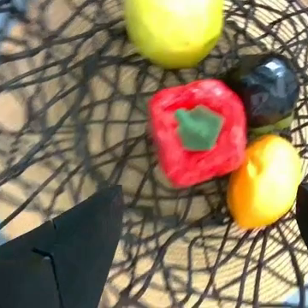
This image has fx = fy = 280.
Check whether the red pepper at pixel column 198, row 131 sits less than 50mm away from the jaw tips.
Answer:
No.
